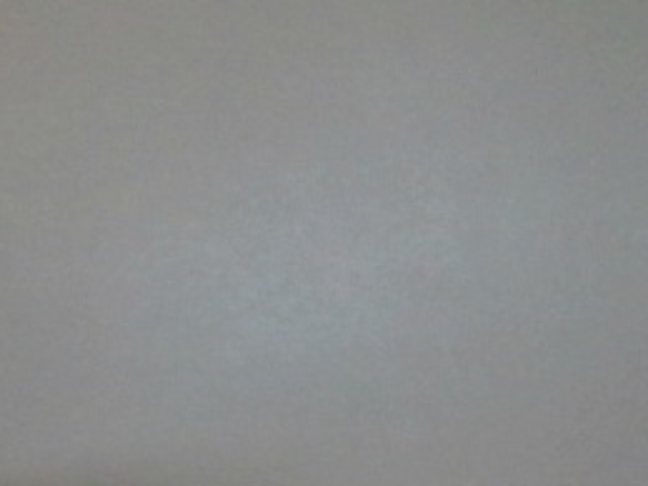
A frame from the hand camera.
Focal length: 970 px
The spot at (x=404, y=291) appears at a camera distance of 59 centimetres.
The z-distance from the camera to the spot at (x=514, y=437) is 59 centimetres.
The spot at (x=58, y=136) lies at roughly 57 centimetres from the camera.
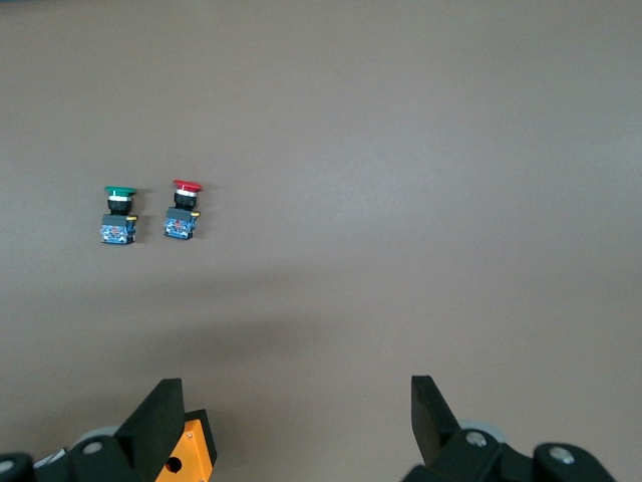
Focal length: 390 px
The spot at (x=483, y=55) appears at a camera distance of 56 centimetres.
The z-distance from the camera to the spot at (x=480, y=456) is 10 centimetres.
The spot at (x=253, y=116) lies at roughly 55 centimetres from the camera.
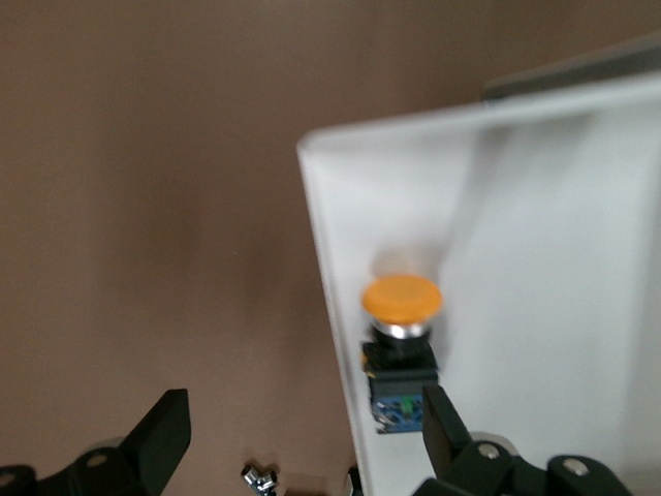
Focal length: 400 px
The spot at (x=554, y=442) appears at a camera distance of 26 centimetres.
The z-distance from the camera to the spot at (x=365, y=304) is 22 centimetres.
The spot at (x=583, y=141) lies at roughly 20 centimetres from the camera.
